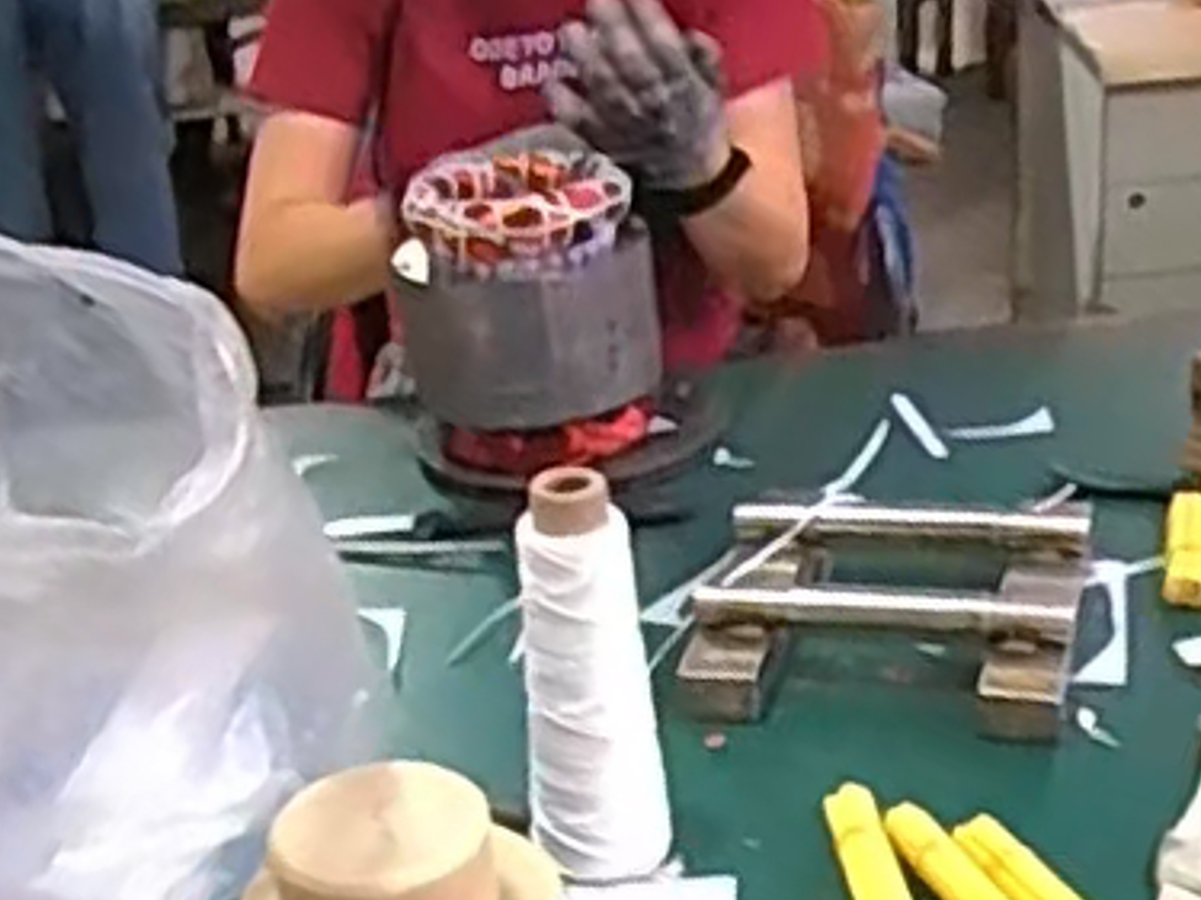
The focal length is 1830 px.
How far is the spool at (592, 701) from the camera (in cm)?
73.4
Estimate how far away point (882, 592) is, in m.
0.883
